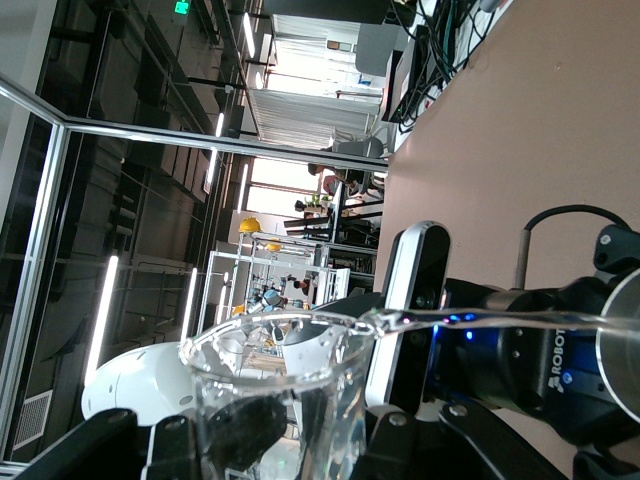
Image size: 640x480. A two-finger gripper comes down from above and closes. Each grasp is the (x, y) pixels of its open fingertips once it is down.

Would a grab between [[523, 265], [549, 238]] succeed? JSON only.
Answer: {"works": true}

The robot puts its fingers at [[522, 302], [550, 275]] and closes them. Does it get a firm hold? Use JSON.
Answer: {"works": false, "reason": "off_balance"}

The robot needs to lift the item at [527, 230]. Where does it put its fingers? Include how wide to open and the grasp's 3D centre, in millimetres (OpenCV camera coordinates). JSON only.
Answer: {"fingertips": [[528, 264], [549, 247]], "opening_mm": 38, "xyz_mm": [227, 16, 404]}

